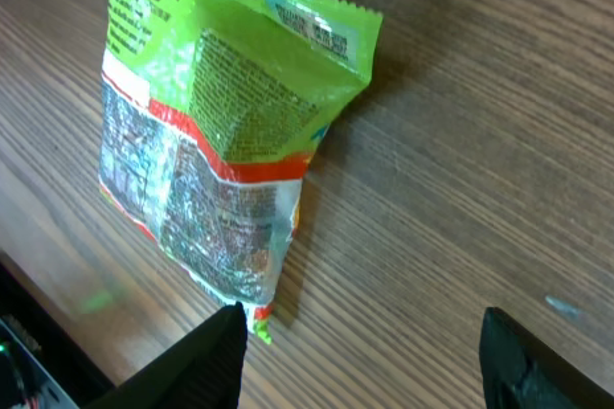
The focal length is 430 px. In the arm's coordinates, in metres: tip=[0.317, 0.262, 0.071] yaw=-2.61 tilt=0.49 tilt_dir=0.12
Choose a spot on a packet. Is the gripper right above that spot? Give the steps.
Packet: at (238, 60)
Where the gripper would land: (455, 215)
Gap right in the picture ≈ -0.074 m
Gap up in the picture ≈ 0.058 m
Picture right, in the arm's axes = (cos(yaw), sin(yaw)) = (cos(-2.61), sin(-2.61)) = (-0.862, -0.507)
Picture up, in the arm's axes = (-sin(yaw), cos(yaw)) = (0.507, -0.862)
Move = gap right · picture right + gap up · picture up = -0.074 · (-0.862, -0.507) + 0.058 · (0.507, -0.862) = (0.093, -0.012) m
New position = tip + move = (0.317, 0.262) + (0.093, -0.012) = (0.410, 0.250) m
Length of the move = √(0.093² + (-0.012)²) = 0.094 m
Lined up (within 0.02 m)? 0.094 ≥ 0.02, so no
